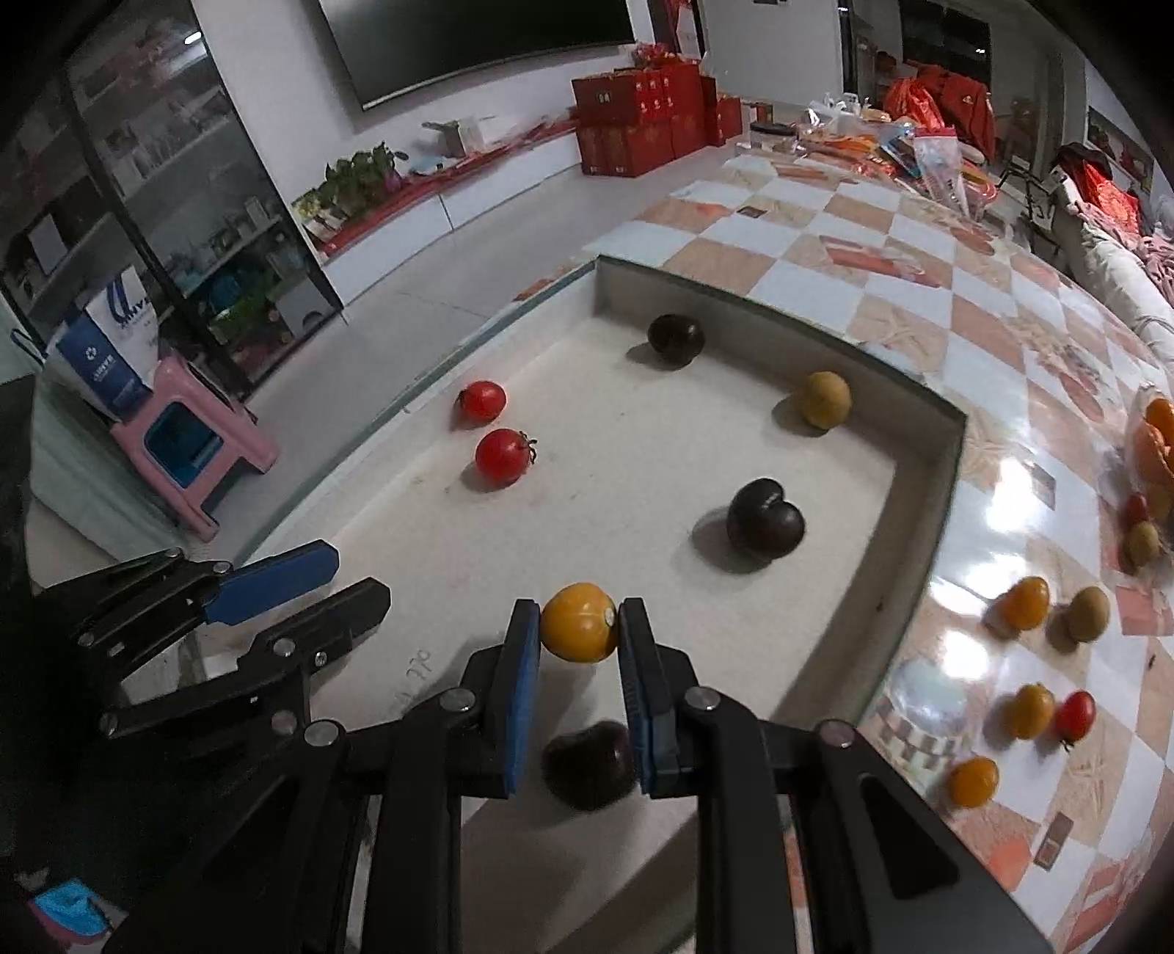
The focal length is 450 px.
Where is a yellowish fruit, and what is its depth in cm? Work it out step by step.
Location: (577, 624)
Edge pixels: (578, 583), (578, 662)
Size in pixels = 662 − 583 = 79 px
True size ≈ 2.1 cm
Distance from the camera = focal length × true size ÷ size in pixels = 450 × 2.1 ÷ 79 = 12.0 cm
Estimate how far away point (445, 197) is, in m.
1.445
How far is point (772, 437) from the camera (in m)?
0.182
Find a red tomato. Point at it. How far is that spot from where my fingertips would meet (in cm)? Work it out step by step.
Where the fingertips would meet: pixel (579, 626), depth ≈ 12.9 cm
Red tomato: pixel (507, 455), depth ≈ 17.7 cm
Ahead = object depth − fingertip depth = 17.7 − 12.9 = 4.8 cm
Right of the fingertips ≈ -2.8 cm
Down from the fingertips ≈ -5.5 cm
Straight-line distance = √(ahead² + right² + down²) = √(4.8² + (-2.8)² + (-5.5)²) = 7.8 cm
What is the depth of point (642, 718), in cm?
7.6
